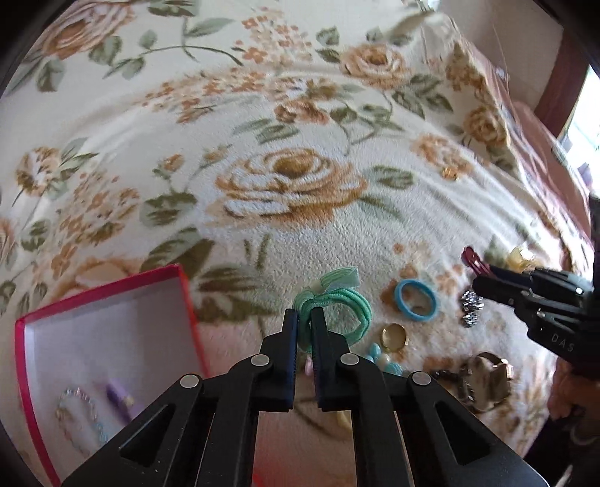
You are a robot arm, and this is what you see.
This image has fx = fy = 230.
Q: Quick one: depth of point column 234, row 280 (inches)? Number only.
A: 6.5
Q: Point column 355, row 363 is how far from the camera (inches)? Number only.
A: 2.9
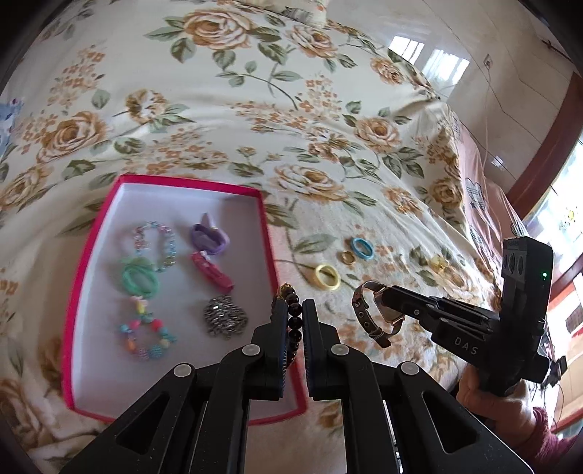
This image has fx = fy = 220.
Q: Quick one: depth of point column 358, row 147 (inches)? Number only.
A: 24.2
Q: Point column 149, row 89 is how far from the camera (inches)? Number only.
A: 12.1
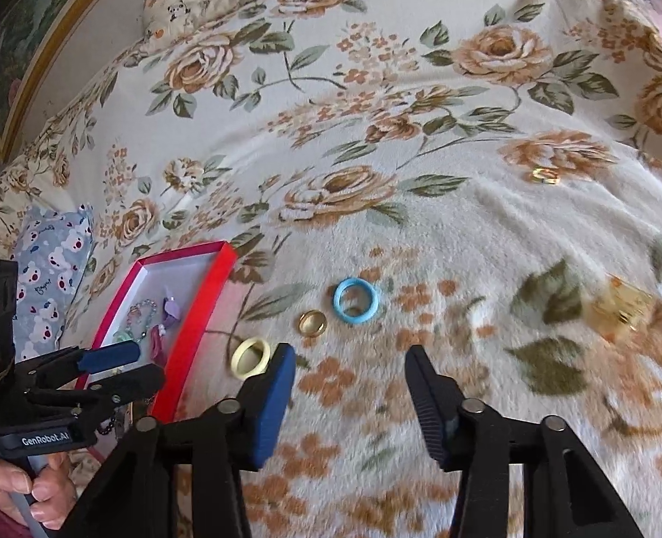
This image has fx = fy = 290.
Q: Quick one: depth of point column 365, row 226 (inches)? Number only.
A: 10.8
Q: The pink-rimmed white box @ column 210, row 291 is how far from the camera (inches)? Number only.
A: 11.5
